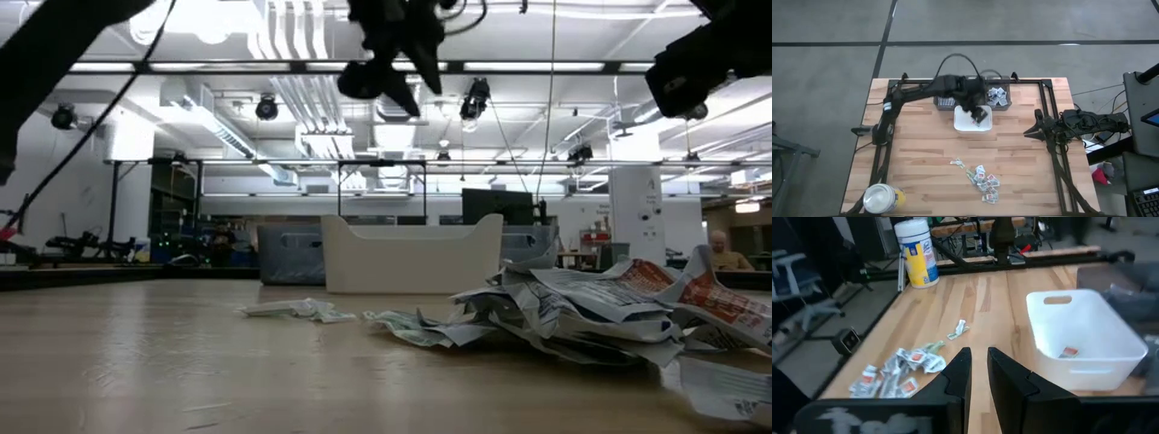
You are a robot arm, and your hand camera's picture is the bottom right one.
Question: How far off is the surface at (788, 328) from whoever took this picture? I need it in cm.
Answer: 231 centimeters

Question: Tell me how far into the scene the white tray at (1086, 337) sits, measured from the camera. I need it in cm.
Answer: 40 centimeters

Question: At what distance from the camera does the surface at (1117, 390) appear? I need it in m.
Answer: 0.30 meters

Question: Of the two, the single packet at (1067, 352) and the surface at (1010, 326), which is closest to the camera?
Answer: the single packet at (1067, 352)

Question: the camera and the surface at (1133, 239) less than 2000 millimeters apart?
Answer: no

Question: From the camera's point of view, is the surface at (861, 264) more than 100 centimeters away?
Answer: no

